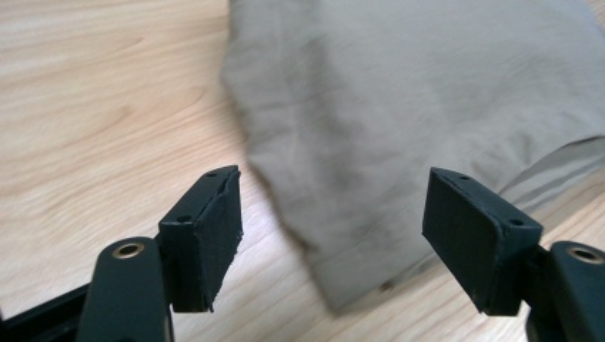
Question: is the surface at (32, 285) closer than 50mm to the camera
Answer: no

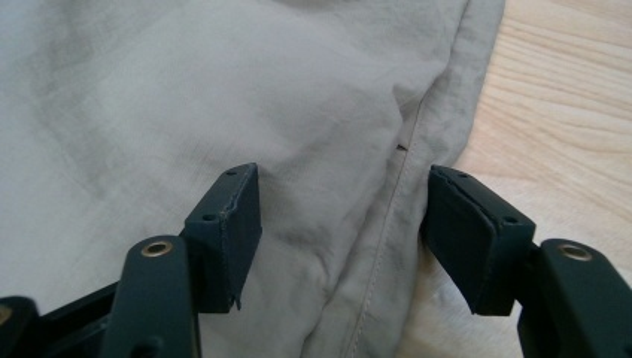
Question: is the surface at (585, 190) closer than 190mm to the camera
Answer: yes

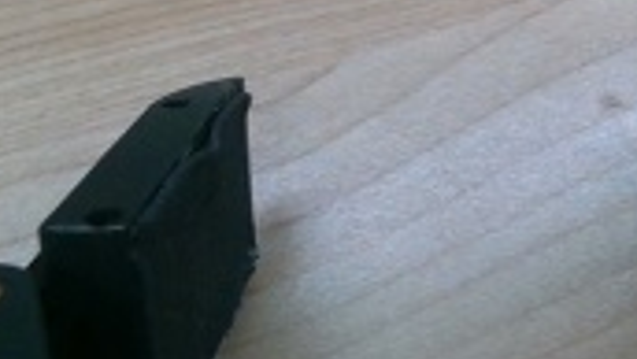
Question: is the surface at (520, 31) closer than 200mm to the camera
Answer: yes

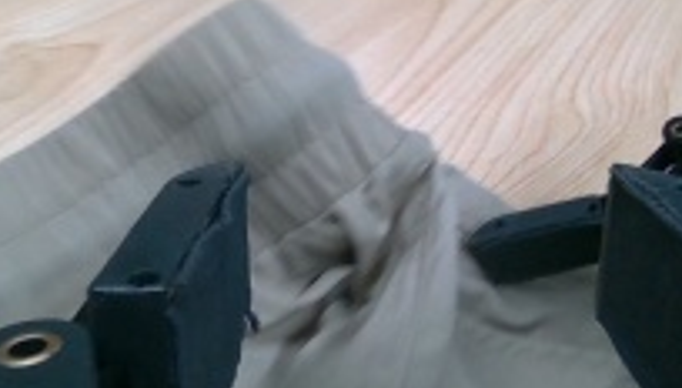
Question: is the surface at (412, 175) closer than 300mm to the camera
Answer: yes

